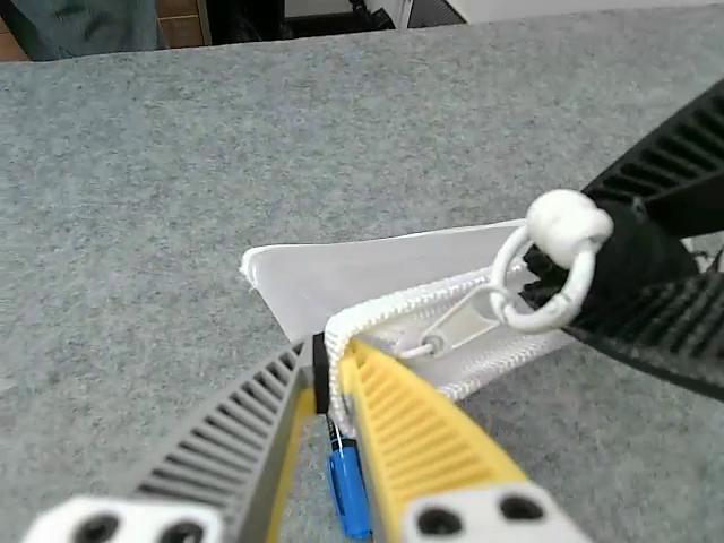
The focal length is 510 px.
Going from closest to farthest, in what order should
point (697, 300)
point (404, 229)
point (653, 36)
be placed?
point (697, 300)
point (404, 229)
point (653, 36)

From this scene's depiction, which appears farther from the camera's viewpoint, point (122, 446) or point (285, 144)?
point (285, 144)

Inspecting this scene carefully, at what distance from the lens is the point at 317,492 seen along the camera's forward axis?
0.813 feet

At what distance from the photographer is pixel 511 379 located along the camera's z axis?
29.1 cm

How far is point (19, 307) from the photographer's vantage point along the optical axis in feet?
0.959

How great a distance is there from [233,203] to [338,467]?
19.2cm

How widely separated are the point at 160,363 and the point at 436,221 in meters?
0.199

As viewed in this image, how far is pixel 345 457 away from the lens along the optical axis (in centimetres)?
24.4

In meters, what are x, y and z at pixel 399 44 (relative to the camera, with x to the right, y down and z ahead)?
(0.047, -0.208, 0.486)

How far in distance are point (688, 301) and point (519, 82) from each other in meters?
0.417

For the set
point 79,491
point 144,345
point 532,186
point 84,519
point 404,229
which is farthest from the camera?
point 532,186

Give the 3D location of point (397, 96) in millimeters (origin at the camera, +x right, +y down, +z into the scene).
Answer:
(40, -144, 438)

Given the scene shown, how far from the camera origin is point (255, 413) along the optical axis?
0.325 feet

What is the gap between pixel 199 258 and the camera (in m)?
0.323

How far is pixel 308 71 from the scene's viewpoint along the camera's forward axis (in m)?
0.450

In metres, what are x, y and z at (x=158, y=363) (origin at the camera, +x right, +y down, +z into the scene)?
(-0.104, 0.053, 0.279)

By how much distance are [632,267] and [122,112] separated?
39.3 centimetres

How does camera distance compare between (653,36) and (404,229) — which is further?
(653,36)

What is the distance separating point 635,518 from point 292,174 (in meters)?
0.290

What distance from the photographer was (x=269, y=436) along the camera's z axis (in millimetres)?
91

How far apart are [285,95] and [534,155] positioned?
207 mm

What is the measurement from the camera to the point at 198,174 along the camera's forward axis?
14.37 inches

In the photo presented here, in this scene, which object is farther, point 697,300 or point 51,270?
point 51,270
